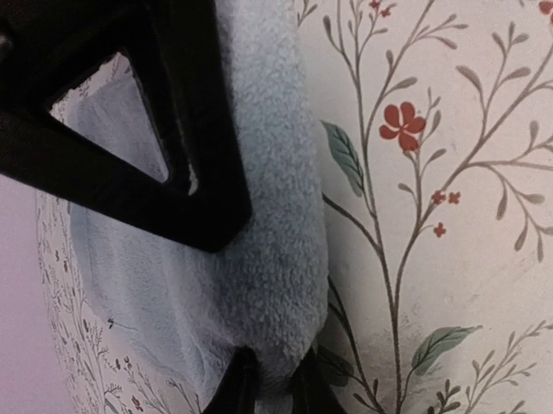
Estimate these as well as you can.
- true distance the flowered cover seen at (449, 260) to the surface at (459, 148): 3.3 centimeters
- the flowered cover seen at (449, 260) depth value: 7.6 centimeters
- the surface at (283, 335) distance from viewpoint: 8.4 centimeters
